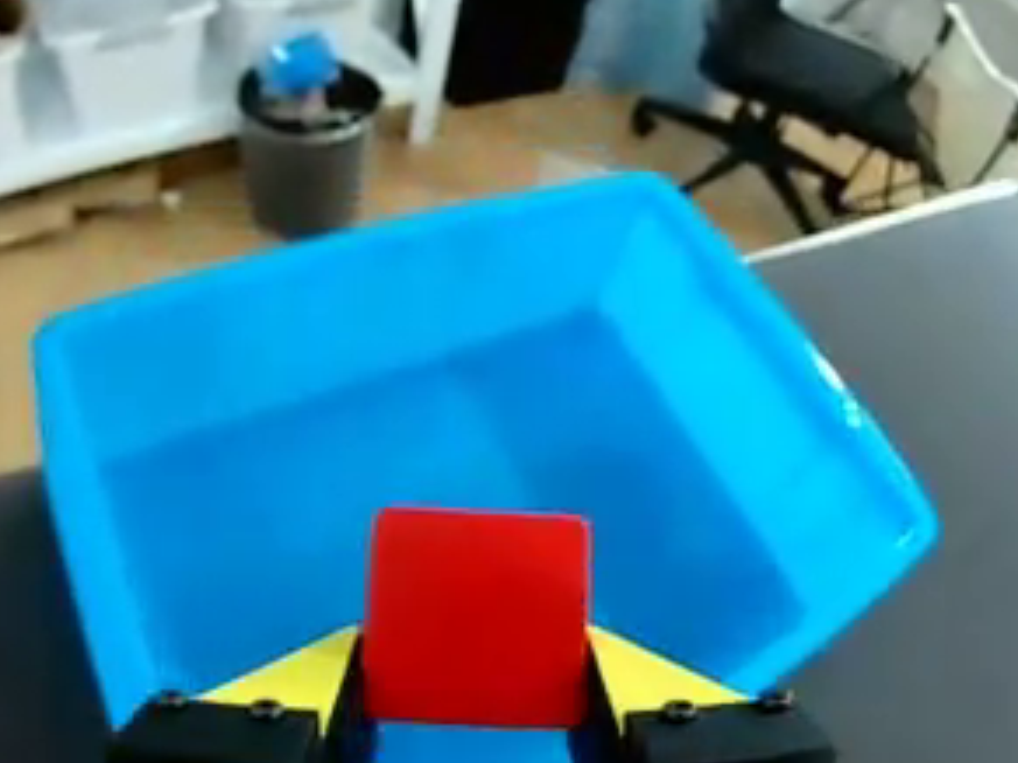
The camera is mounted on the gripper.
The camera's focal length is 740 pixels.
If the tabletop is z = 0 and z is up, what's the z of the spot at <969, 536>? 0.0 cm
